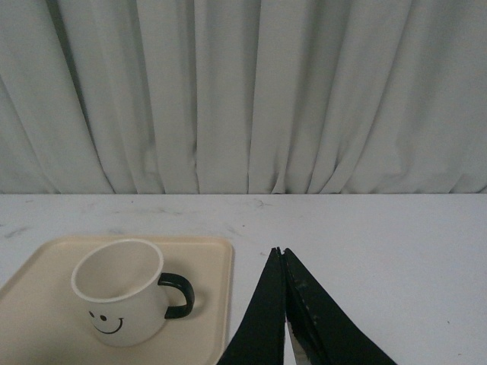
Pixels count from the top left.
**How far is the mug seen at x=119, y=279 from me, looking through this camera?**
Roughly 37.5 cm.

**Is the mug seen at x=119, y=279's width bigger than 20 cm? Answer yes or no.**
No

